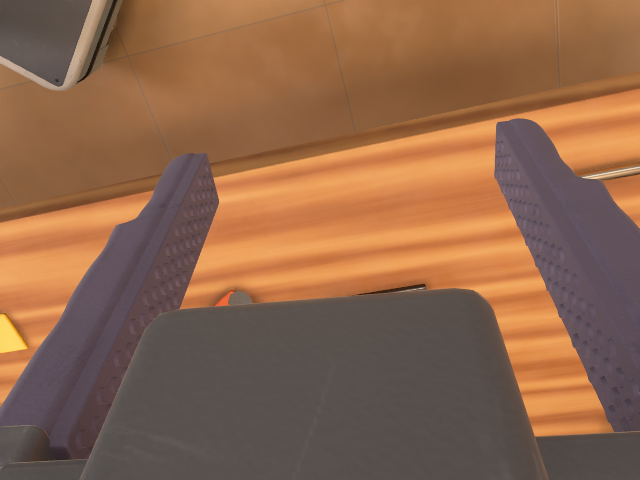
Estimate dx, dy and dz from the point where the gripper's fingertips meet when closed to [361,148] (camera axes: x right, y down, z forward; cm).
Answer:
(3.3, -7.0, 41.6)

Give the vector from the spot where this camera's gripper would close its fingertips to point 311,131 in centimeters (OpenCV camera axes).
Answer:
(-2.9, -22.9, 117.3)

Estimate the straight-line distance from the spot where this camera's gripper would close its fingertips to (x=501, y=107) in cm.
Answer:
45.7

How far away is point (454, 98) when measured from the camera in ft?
4.189

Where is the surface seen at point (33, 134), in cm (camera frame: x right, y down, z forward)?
(-68.9, -25.4, 139.1)

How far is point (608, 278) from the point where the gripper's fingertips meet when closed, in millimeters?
85

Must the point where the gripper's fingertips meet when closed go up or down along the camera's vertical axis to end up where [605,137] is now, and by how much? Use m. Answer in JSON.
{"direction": "up", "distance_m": 0.077}

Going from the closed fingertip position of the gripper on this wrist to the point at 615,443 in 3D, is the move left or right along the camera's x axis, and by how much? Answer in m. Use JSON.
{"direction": "right", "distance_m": 0.022}

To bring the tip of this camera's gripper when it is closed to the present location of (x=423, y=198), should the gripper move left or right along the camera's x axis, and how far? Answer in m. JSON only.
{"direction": "right", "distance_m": 0.100}

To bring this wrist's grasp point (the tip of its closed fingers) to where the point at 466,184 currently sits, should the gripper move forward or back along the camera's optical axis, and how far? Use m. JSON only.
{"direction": "forward", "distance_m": 0.429}

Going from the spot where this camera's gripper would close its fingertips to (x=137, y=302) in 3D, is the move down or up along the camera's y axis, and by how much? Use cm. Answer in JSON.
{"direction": "down", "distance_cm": 3.4}

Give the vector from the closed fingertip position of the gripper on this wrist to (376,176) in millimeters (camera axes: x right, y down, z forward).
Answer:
(50, -44, 431)

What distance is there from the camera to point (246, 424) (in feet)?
0.133

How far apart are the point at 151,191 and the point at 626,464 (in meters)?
0.611

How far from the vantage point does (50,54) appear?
1059 mm

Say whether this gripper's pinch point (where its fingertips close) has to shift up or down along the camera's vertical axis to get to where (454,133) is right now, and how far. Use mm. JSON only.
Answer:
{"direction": "up", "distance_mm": 83}

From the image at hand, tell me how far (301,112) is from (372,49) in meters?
0.210

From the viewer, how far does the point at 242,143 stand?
136.7cm

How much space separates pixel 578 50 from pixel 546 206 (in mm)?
1255

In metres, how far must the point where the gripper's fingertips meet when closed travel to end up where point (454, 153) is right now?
0.435
